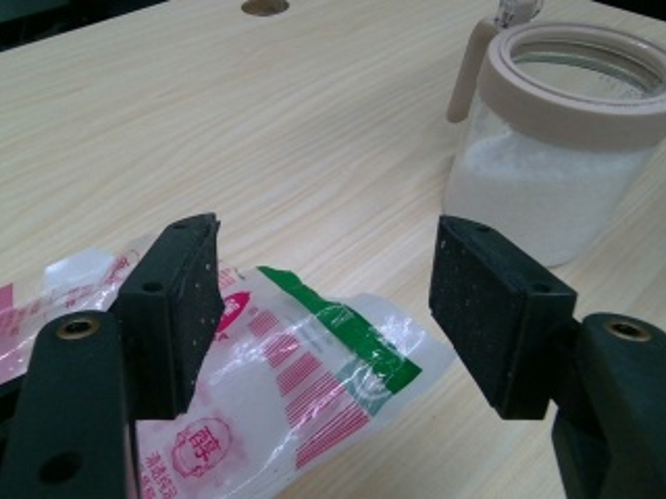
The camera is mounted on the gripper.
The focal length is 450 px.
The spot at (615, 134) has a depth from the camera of 7.0 inches.
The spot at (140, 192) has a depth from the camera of 10.6 inches.
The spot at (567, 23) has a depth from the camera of 8.7 inches.
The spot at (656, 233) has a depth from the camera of 10.4 inches.
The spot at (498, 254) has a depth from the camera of 3.6 inches.
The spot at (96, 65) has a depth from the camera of 14.7 inches.
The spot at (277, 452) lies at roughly 5.4 inches from the camera.
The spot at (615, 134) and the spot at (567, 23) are 3.1 inches apart.
